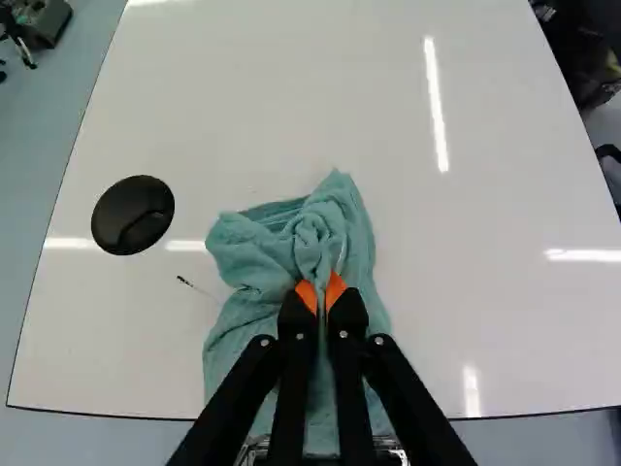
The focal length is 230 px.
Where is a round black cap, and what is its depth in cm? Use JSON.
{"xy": [132, 215], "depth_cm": 24.0}
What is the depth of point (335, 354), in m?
0.118
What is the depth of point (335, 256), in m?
0.174
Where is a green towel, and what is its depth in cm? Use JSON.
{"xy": [340, 228], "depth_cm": 17.7}
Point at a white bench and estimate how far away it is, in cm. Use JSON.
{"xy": [244, 97], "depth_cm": 27.4}
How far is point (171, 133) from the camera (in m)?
0.264
